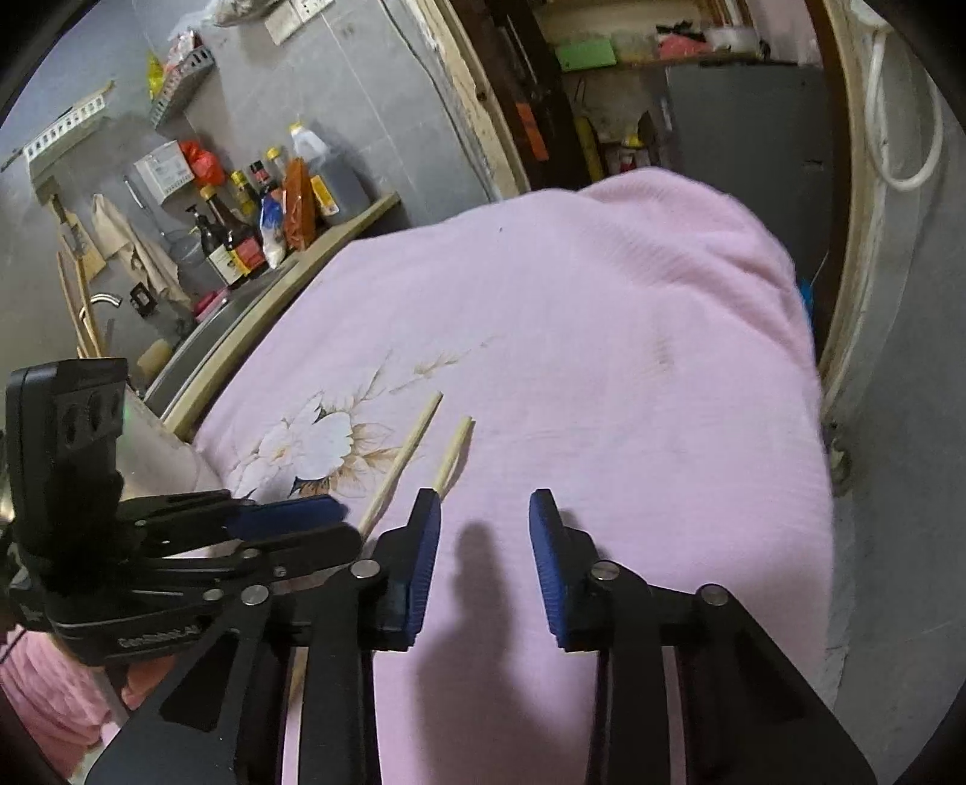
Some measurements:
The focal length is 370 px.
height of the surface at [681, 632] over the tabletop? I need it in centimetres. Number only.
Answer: 3.7
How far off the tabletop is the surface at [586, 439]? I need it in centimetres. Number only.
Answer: 0.0
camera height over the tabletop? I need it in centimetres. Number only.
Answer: 12.7
